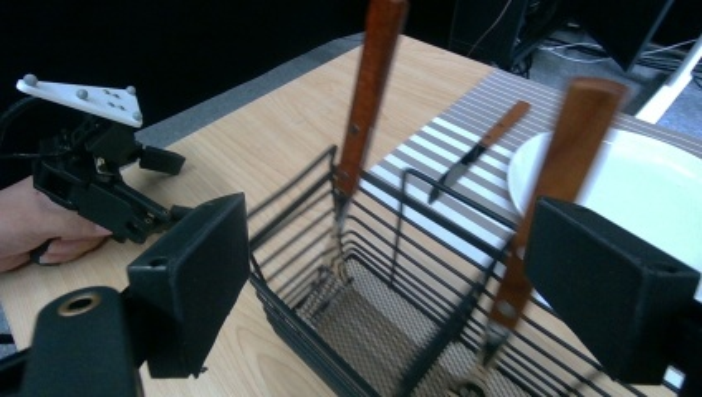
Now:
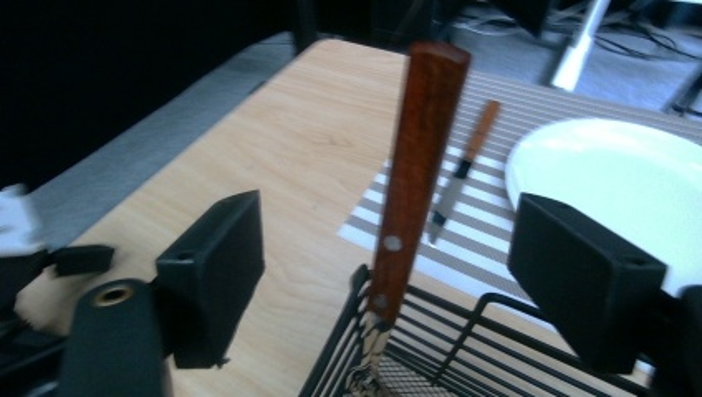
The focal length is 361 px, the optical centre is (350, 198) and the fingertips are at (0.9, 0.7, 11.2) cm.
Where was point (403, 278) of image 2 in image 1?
[357, 159]
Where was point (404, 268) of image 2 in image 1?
[360, 150]
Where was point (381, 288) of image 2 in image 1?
[344, 166]
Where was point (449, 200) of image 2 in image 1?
[455, 174]
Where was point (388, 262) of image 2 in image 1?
[349, 143]
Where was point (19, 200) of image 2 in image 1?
[135, 97]
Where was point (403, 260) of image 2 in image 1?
[359, 142]
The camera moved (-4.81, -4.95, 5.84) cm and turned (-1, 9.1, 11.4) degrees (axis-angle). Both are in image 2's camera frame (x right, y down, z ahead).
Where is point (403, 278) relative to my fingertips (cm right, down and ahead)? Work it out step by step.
Same point in image 1: (357, 159)
Lens distortion: small
Corrected for the turn = (357, 159) rotated by (1, -9.1, -11.4) degrees = (291, 157)
Disparity in y = 157 - 278 = -121 px
Pixels from centre = 157 - 198 = -41 px
Depth = (focal length * move down - pixels from centre * move ahead) / disparity = (361 * (-4.95) - (-41) * 5.84) / (-121) = (-1786.95 - (-239.44)) / (-121) = -1547.51 / (-121) = 12.8 cm
Right of the camera = (x - centre x) * depth / focal length = (403 - 350) * 12.8 / 361 = 1.9 cm
Down from the camera = (y - centre y) * depth / focal length = (278 - 198) * 12.8 / 361 = 2.8 cm
Offset = (right, down, depth) - fingertips = (1.9, 2.8, 12.8) - (0.9, 0.7, 11.2) = (1.0, 2.1, 1.6) cm
Between the fingers? no
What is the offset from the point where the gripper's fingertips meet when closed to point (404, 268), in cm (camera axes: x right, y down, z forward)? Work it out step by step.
Same point in image 1: (360, 150)
Lens distortion: small
Corrected for the turn = (360, 150) rotated by (1, -9.1, -11.4) degrees = (292, 148)
Disparity in y = 148 - 268 = -120 px
Pixels from centre = 148 - 198 = -50 px
Depth = (focal length * move down - pixels from centre * move ahead) / disparity = (361 * (-4.95) - (-50) * 5.84) / (-120) = (-1786.95 - (-292)) / (-120) = -1494.95 / (-120) = 12.5 cm
Right of the camera = (x - centre x) * depth / focal length = (404 - 350) * 12.5 / 361 = 1.9 cm
Down from the camera = (y - centre y) * depth / focal length = (268 - 198) * 12.5 / 361 = 2.4 cm
Offset = (right, down, depth) - fingertips = (1.9, 2.4, 12.5) - (0.9, 0.7, 11.2) = (1.0, 1.7, 1.3) cm
Between the fingers? no
